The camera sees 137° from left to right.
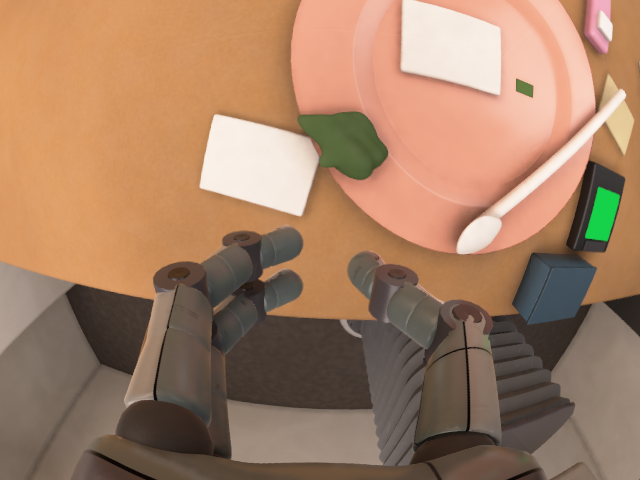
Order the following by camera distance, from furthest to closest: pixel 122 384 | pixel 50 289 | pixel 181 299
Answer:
pixel 122 384, pixel 50 289, pixel 181 299

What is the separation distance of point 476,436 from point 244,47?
341mm

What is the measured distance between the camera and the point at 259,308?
0.112m

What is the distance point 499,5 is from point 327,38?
0.785 feet

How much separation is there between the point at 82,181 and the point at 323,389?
64.57 inches

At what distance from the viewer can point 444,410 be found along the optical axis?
1.88 inches

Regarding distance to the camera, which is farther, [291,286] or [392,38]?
[392,38]

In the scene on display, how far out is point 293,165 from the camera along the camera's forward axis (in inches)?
11.15

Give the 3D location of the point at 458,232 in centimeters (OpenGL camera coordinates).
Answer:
(16.8, 0.9, -29.7)

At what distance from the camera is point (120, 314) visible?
1.329 m

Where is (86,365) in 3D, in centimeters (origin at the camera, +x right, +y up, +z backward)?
(-188.9, -101.5, -141.7)

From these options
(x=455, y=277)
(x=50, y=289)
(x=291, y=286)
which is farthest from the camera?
(x=50, y=289)

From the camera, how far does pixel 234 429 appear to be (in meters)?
1.385

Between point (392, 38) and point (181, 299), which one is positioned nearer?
point (181, 299)

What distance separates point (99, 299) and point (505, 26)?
2087mm

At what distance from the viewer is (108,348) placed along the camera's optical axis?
1.487 m

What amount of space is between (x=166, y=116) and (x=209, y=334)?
0.308 m

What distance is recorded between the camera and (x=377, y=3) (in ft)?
0.667

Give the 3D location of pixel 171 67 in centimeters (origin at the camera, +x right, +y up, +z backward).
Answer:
(-17.7, 20.6, -24.0)

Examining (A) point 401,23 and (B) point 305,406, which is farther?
(B) point 305,406

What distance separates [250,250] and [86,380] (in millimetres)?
2533

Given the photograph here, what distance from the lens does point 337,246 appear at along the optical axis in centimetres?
32.8

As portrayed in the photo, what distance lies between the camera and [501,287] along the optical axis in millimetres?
353
